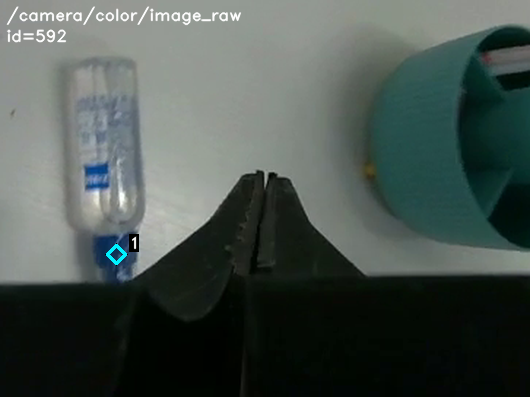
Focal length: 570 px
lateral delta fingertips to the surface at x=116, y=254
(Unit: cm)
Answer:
left: 8.1 centimetres
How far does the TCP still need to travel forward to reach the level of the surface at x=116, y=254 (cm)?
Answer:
5.0 centimetres
